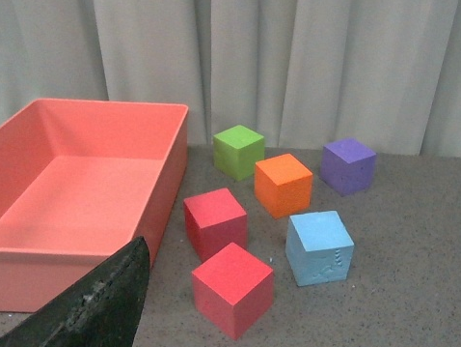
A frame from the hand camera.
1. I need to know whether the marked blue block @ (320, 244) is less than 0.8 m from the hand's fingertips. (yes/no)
Yes
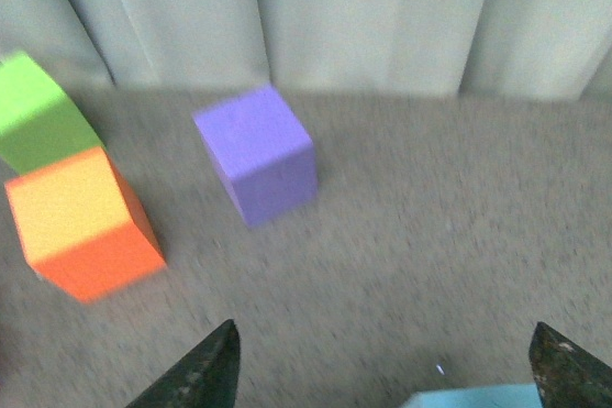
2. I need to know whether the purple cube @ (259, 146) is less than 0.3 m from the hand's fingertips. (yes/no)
Yes
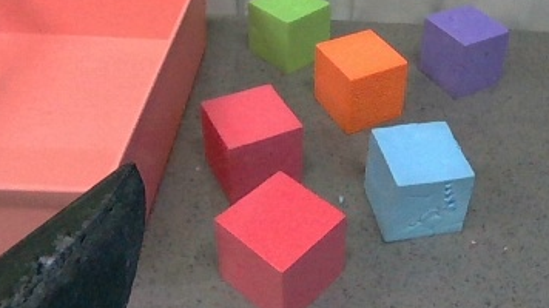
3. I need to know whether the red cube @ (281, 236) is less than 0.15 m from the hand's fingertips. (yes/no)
No
